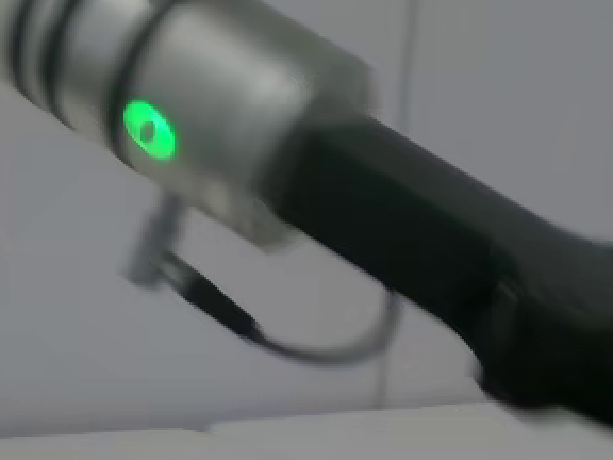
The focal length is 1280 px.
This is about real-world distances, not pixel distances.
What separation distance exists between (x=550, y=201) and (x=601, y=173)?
0.203ft

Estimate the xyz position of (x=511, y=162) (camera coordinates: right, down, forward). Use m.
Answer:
(0.175, -0.057, 1.092)

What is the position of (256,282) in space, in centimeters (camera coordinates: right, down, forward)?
(-4.0, 4.2, 102.5)

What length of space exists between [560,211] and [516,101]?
0.370 ft

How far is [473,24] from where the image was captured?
1051mm

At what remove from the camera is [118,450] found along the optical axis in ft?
2.97

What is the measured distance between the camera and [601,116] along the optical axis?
1.13 meters

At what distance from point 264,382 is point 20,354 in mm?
207

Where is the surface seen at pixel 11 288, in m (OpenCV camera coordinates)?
(-0.210, 0.042, 0.932)

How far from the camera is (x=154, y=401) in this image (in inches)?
39.40

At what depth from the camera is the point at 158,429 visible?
0.99 meters

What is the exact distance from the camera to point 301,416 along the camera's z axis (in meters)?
1.06

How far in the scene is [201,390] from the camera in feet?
3.35

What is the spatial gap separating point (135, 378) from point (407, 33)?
34.3 cm

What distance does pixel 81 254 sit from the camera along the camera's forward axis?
0.95m

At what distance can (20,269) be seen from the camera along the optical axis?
3.060 feet
